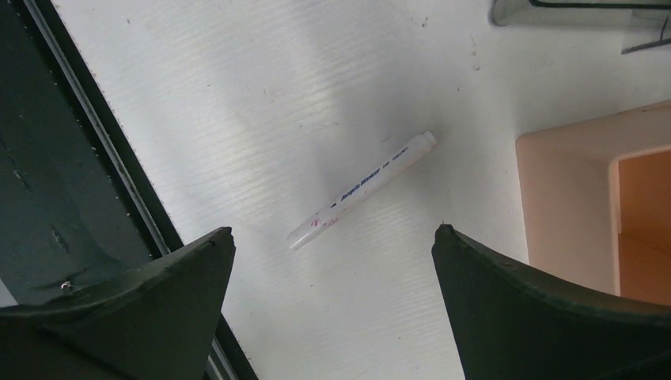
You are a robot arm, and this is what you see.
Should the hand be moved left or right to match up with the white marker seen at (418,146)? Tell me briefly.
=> Should be right.
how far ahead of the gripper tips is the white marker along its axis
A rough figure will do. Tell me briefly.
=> 85 mm more.
